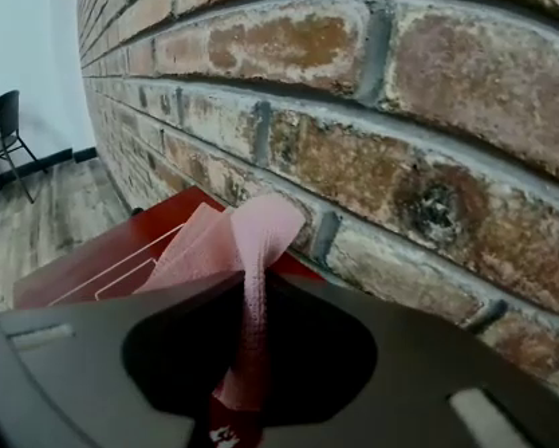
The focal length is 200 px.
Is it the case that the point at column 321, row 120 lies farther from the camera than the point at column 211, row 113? No
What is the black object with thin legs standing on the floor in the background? It is a chair.
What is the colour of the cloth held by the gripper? Light pink
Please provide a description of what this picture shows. A gripper holds a pink cloth above a red surface with white lines beside a brick wall, with a black chair on a wooden-looking floor in the background.
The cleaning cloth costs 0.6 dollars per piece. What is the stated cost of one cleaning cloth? The stated cost is 0.6 dollars per piece.
